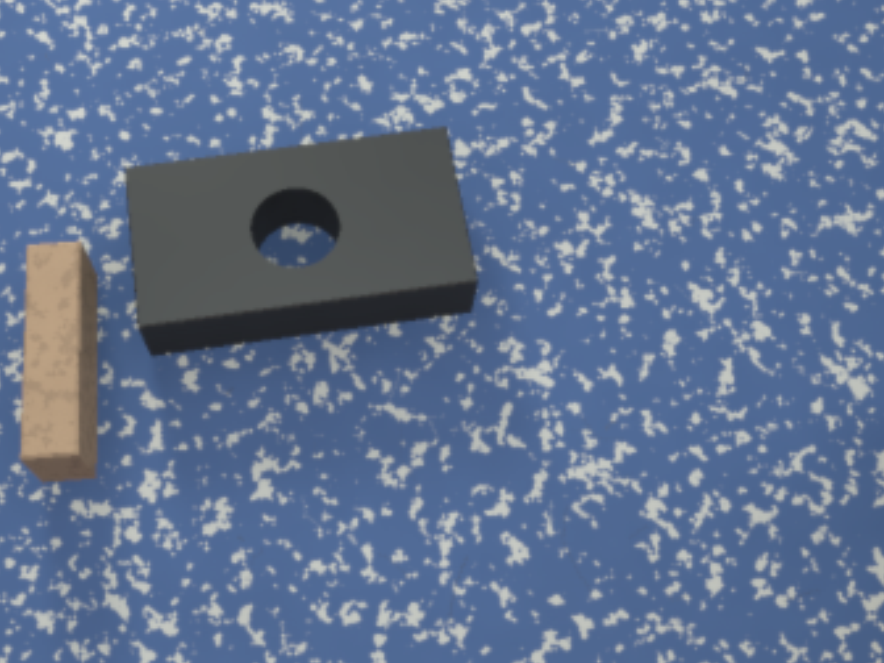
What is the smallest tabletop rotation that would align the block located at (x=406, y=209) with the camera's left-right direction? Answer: roughly 10°
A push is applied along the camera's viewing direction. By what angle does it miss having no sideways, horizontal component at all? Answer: roughly 23°
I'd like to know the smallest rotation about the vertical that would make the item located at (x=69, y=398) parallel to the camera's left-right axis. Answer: roughly 84°
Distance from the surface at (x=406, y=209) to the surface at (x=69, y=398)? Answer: roughly 108mm
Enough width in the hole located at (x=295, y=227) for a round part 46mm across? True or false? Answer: false
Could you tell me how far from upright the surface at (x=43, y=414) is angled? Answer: roughly 90°
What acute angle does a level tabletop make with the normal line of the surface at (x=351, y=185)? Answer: roughly 90°
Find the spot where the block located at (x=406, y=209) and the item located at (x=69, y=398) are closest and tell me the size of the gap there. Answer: roughly 14mm
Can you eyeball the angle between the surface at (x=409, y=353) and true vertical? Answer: roughly 90°
